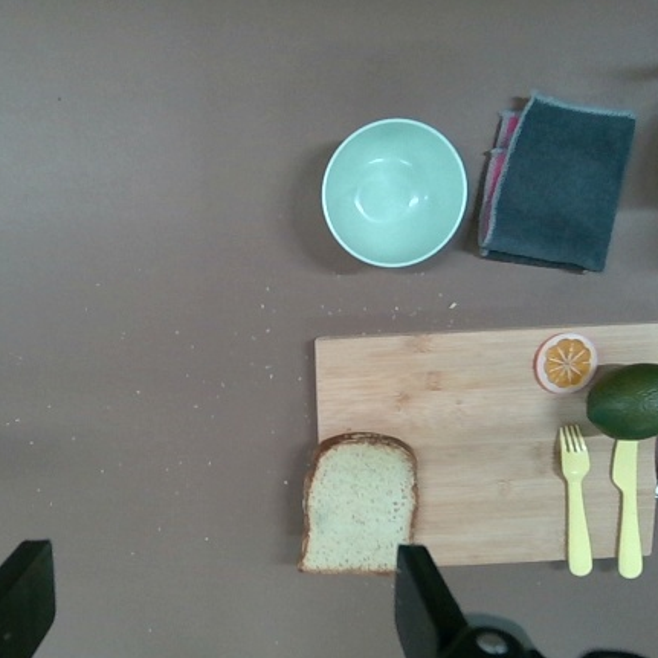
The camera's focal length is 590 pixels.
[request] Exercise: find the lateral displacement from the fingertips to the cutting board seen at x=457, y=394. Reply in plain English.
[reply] I need to move sideways to line up with the cutting board seen at x=457, y=394, and the move is 19.2 cm right.
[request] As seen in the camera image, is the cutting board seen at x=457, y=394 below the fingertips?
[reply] No.
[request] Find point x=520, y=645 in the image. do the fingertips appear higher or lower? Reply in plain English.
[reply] In the image, the fingertips appear higher than point x=520, y=645.
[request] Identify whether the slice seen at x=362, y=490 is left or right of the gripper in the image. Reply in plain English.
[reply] To line up with the slice seen at x=362, y=490, the gripper must shift right.
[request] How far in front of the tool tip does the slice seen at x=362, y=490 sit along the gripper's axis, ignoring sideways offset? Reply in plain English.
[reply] The forward offset of the slice seen at x=362, y=490 from the gripper's fingertips along the tool axis is 38.4 cm.
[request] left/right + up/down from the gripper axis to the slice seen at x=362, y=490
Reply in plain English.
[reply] To line the gripper up with the slice seen at x=362, y=490 in its own frame, it should move 10.3 cm right and 12.5 cm down.
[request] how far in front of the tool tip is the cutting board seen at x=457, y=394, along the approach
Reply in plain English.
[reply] The forward offset of the cutting board seen at x=457, y=394 from the gripper's fingertips along the tool axis is 39.2 cm.
